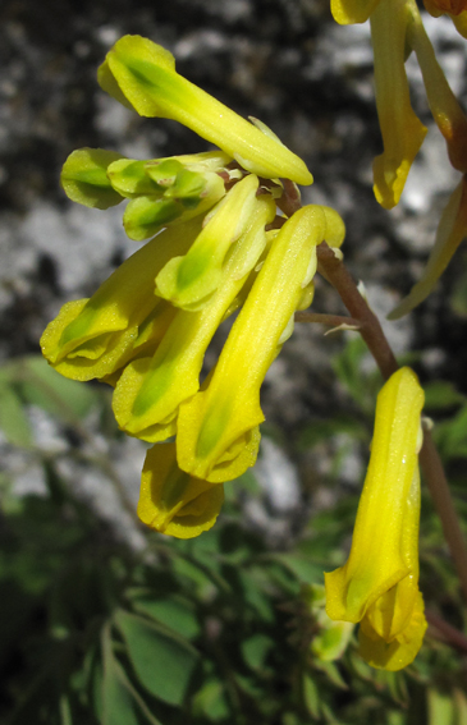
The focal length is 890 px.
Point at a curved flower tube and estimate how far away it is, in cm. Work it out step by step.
Pixel: (387, 537)
Edge pixels: (376, 665), (402, 368)
Span in pixels = √((402 − 376)² + (665 − 368)²) = 298 px
Actual span ≈ 1.6 cm
Distance from the camera = focal length × actual span ÷ span in pixels = 890 × 1.6 ÷ 298 = 4.8 cm
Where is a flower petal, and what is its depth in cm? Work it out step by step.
Pixel: (250, 352)
Edge pixels: (193, 475), (316, 206)
Span in pixels = √((316 − 193)² + (475 − 206)²) = 296 px
Actual span ≈ 1.5 cm
Distance from the camera = focal length × actual span ÷ span in pixels = 890 × 1.5 ÷ 296 = 4.5 cm
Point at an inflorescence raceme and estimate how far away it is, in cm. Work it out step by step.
Pixel: (184, 312)
Edge pixels: (108, 56), (374, 665)
Span in pixels = √((374 − 108)² + (665 − 56)²) = 665 px
Actual span ≈ 3.4 cm
Distance from the camera = focal length × actual span ÷ span in pixels = 890 × 3.4 ÷ 665 = 4.6 cm
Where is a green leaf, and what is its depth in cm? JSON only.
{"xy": [158, 657], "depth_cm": 6.0}
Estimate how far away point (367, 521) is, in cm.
4.8
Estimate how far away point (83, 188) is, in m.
0.047
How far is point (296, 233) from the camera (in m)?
0.046
